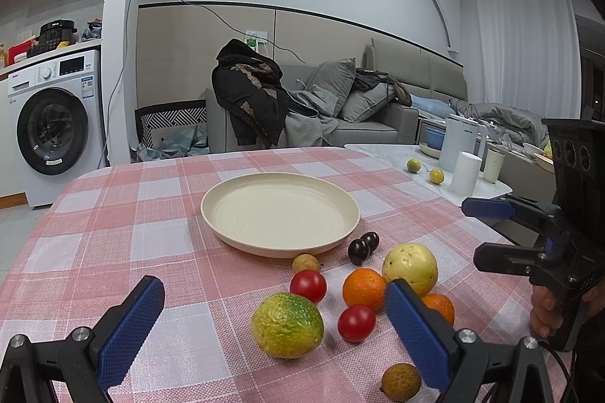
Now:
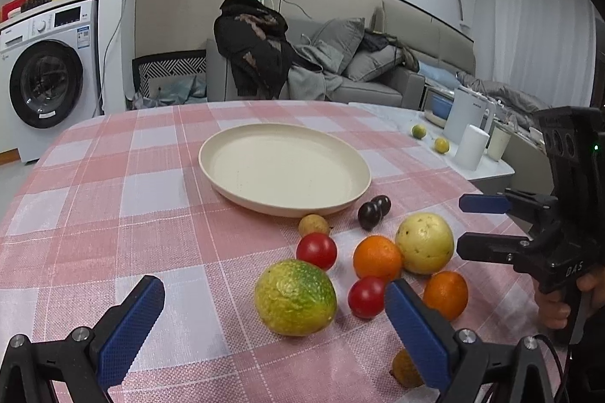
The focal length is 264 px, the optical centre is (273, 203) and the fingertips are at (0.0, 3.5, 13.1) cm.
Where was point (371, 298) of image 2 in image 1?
[358, 324]
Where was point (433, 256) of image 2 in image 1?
[417, 282]
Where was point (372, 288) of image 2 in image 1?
[359, 315]
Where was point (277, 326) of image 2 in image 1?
[270, 349]
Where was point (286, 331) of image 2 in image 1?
[278, 353]
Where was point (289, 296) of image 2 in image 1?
[279, 322]
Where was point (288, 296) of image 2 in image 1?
[278, 322]
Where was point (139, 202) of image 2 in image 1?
[148, 248]
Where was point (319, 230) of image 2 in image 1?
[310, 268]
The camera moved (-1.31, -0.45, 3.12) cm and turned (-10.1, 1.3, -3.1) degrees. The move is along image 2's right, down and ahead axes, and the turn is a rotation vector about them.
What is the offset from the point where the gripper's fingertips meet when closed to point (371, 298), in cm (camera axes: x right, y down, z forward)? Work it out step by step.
Same point in image 1: (358, 324)
Lens distortion: large, but it mostly cancels out here
Without the rotation = (358, 324) rotated by (10.1, -1.3, 3.1) degrees = (341, 275)
Shift in x = 341 - 371 = -30 px
Pixels from centre = 341 - 273 = 68 px
Depth = (focal length * move right - pixels from centre * move ahead) / shift = (264 * (-1.31) - 68 * 3.12) / (-30) = (-345.84 - 212.16) / (-30) = -558 / (-30) = 18.6 cm
Right of the camera ≈ 7.7 cm
Down from the camera ≈ 7.4 cm
Offset = (right, down, depth) - fingertips = (7.7, 7.4, 18.6) - (0.0, 3.5, 13.1) = (7.7, 3.9, 5.5) cm
Between the fingers? no
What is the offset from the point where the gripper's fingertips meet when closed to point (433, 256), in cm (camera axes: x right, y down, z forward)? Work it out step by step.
Same point in image 1: (417, 282)
Lens distortion: too large to triangulate
Estimated depth ≈ 20.1 cm
Right of the camera ≈ 14.4 cm
Down from the camera ≈ 4.8 cm
Offset = (right, down, depth) - fingertips = (14.4, 4.8, 20.1) - (0.0, 3.5, 13.1) = (14.4, 1.3, 7.0) cm
Between the fingers? no
